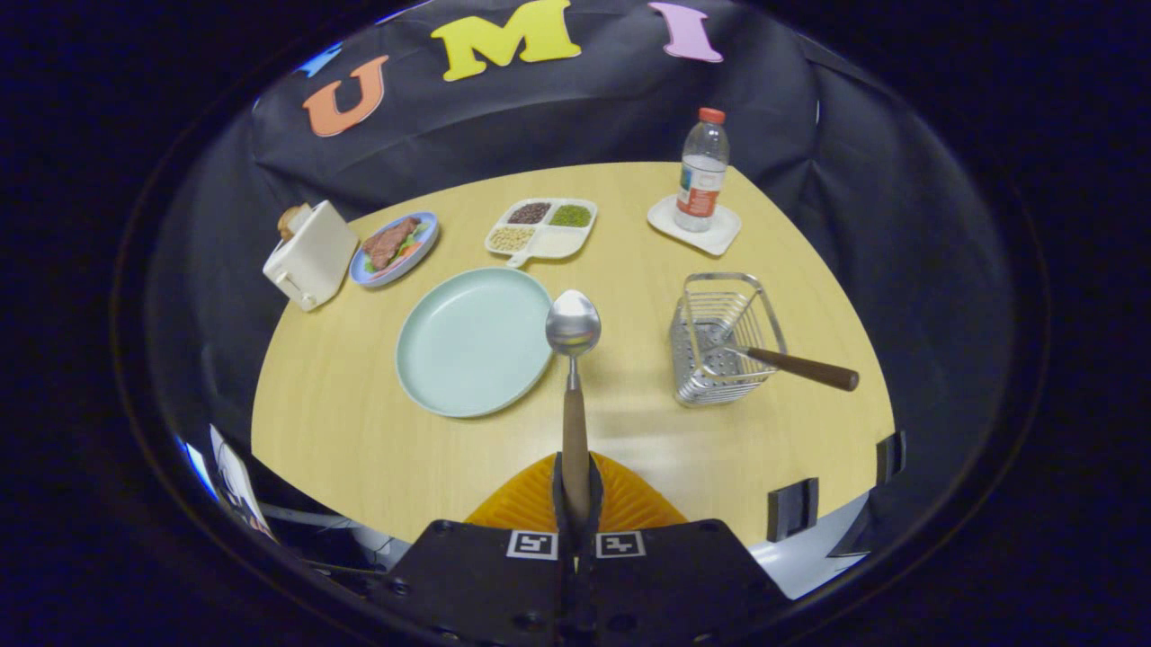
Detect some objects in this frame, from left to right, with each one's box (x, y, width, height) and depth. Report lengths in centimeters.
blue oval plate: [349, 212, 91, 76]; 42.3 cm
light blue plate: [396, 267, 156, 150]; 32.2 cm
white divided dish: [485, 198, 112, 70]; 40.4 cm
white divided dish: [647, 194, 95, 62]; 39.6 cm
metal wire basket: [670, 272, 117, 135]; 28.1 cm
plastic bottle: [674, 107, 55, 125]; 26.6 cm

